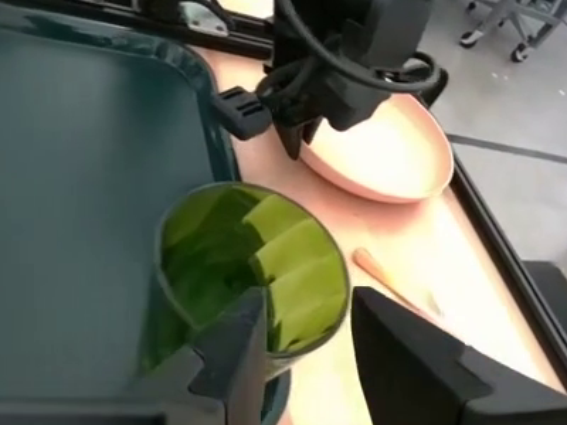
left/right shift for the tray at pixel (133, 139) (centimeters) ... left: 12.8
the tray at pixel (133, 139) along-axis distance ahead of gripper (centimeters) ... 32.4
